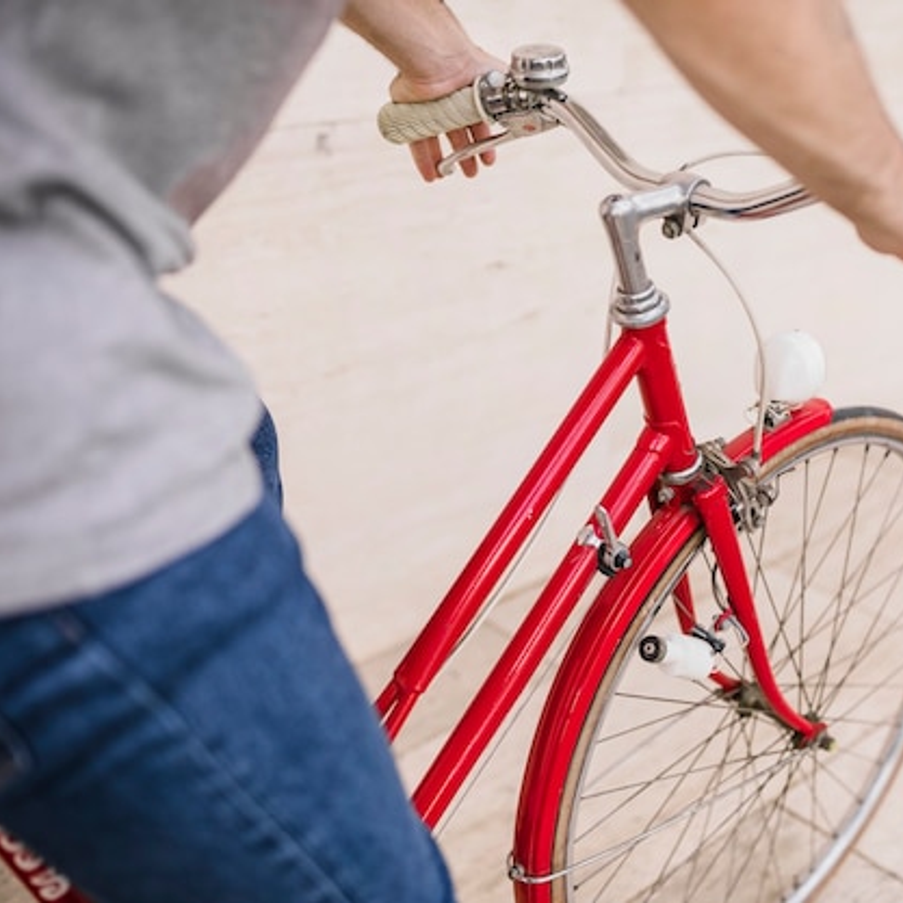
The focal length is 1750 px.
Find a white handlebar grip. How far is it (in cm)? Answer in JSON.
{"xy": [429, 118], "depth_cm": 147.9}
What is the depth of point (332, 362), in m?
2.152
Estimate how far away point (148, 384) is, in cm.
101.2
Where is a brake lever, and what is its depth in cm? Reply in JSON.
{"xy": [503, 137], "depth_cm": 150.2}
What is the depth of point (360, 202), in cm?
211.1
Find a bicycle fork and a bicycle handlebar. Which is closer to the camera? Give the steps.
Bicycle fork: pixel (746, 620), depth: about 162.6 cm
Bicycle handlebar: pixel (548, 111), depth: about 143.0 cm
Depths: 143.0 < 162.6
Answer: bicycle handlebar
